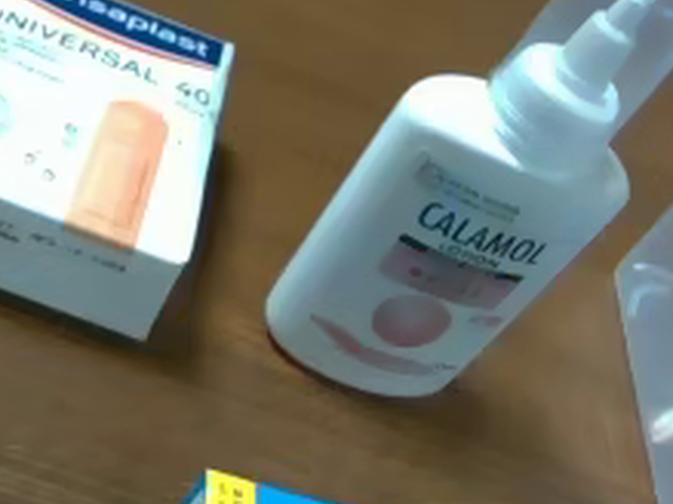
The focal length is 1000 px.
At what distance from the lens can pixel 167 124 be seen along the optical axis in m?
0.28

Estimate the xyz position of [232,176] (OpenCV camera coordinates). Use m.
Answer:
(-0.037, -0.026, 0.349)

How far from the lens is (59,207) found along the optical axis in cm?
24.7

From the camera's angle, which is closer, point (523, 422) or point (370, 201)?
point (370, 201)

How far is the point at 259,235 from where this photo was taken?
1.098 feet

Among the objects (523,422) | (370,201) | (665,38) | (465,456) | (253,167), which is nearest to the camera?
(665,38)

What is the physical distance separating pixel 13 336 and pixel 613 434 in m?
0.20

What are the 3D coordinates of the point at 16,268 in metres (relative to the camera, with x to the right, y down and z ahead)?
(-0.086, 0.004, 0.258)

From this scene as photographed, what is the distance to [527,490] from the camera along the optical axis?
31.2 cm

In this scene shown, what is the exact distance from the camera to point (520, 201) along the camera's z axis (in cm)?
24.9

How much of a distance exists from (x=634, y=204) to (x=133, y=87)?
0.25m

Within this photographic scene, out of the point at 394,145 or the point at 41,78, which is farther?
the point at 41,78

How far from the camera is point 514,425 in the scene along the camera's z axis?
0.33 m

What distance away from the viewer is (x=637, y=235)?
44.0cm

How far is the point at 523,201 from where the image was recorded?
249 millimetres

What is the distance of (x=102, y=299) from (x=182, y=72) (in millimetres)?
81

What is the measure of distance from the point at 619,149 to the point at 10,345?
32.0 centimetres

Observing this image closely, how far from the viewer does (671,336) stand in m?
0.36

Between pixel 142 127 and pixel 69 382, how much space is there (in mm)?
75

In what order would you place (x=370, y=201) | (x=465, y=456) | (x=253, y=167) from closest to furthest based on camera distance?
(x=370, y=201)
(x=465, y=456)
(x=253, y=167)

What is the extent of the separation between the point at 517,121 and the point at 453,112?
15mm

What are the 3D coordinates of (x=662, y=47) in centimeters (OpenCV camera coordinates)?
(6.9, -4.4, 23.3)

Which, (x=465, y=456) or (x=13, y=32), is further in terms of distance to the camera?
(x=465, y=456)
